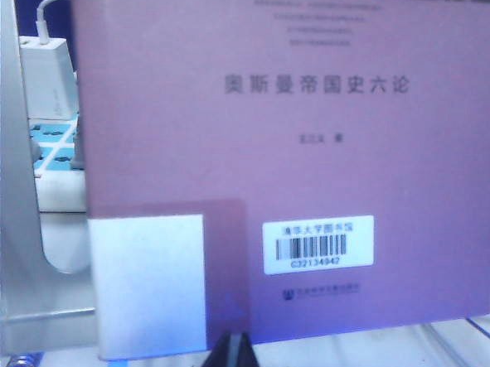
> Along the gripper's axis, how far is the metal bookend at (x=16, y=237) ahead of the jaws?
Estimated 6.5 centimeters.
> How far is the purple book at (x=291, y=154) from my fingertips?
It's 6.1 centimeters.
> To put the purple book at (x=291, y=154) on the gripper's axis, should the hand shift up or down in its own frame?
Shift up.
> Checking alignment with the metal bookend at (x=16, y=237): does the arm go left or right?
Left, that's it.
